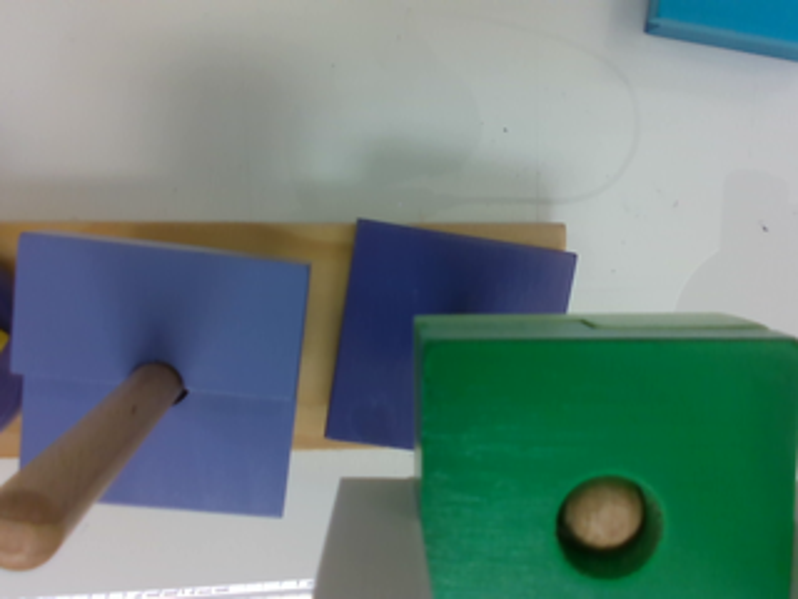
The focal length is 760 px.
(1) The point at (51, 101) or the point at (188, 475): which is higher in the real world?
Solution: point at (188, 475)
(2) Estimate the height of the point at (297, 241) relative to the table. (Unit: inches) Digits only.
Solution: 0.7
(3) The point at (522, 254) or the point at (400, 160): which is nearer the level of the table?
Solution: point at (400, 160)
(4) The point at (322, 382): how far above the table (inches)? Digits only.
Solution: 0.8
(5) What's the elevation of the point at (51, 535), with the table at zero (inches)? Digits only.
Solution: 7.0
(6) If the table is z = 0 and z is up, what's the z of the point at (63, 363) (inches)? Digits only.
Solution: 3.5
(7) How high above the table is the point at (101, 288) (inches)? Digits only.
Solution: 3.5
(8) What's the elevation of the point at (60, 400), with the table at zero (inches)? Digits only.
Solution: 3.3
